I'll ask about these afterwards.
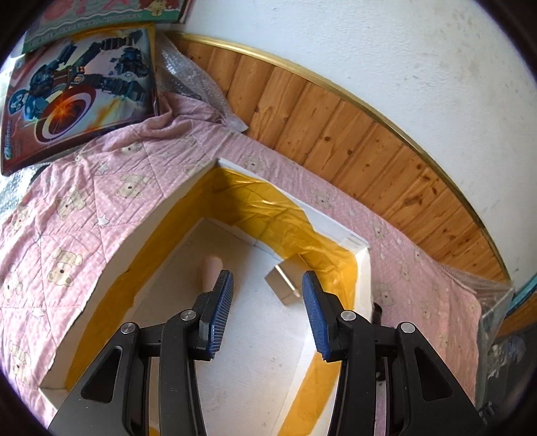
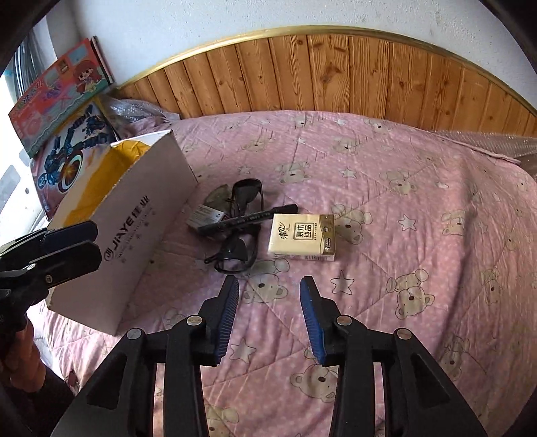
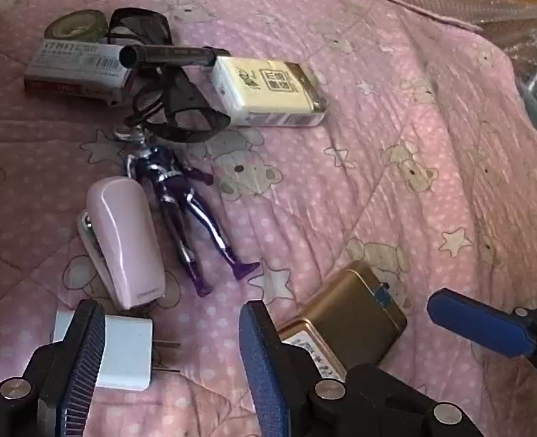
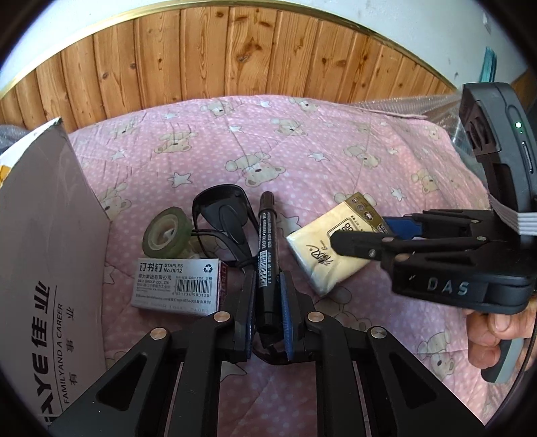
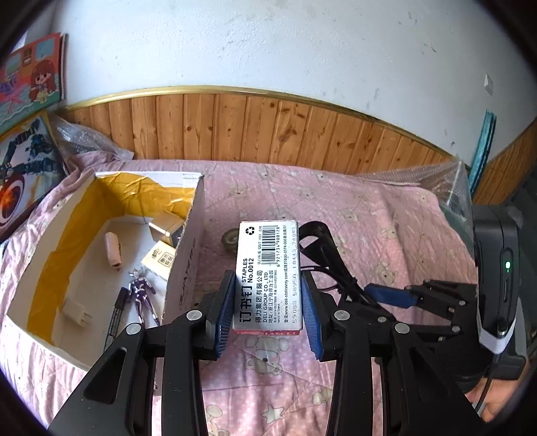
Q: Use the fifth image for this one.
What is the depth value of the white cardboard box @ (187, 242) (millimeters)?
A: Roughly 226 millimetres
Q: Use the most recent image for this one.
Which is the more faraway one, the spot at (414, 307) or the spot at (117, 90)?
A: The spot at (117, 90)
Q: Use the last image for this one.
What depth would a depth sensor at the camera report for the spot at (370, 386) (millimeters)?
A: Roughly 40 millimetres
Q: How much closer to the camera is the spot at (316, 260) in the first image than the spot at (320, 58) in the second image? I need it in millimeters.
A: 46 millimetres
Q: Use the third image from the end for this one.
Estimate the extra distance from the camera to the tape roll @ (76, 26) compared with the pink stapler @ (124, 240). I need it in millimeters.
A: Roughly 74 millimetres
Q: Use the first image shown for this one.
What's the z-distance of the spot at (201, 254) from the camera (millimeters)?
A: Roughly 282 millimetres
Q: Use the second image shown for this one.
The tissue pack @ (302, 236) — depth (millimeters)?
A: Roughly 231 millimetres
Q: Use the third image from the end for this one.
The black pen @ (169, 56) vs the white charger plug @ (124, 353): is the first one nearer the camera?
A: No
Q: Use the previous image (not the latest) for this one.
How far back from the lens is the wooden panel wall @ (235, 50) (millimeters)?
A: Roughly 300 millimetres
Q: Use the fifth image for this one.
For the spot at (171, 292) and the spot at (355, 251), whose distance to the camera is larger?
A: The spot at (355, 251)
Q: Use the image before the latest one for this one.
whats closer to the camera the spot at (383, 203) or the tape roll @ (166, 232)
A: The tape roll @ (166, 232)
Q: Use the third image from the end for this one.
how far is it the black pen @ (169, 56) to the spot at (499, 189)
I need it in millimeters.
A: Roughly 408 millimetres
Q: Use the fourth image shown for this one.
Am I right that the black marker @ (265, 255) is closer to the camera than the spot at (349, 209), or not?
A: Yes
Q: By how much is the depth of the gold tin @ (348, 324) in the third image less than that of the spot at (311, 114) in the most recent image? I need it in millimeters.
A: 338 millimetres
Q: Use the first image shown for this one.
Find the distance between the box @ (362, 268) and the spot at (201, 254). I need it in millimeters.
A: Roughly 217 millimetres
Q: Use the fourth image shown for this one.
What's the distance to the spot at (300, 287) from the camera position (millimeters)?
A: Roughly 155 millimetres
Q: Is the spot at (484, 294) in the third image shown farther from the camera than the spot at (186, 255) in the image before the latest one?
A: Yes
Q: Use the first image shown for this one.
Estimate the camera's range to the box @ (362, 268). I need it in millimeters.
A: Roughly 232 millimetres
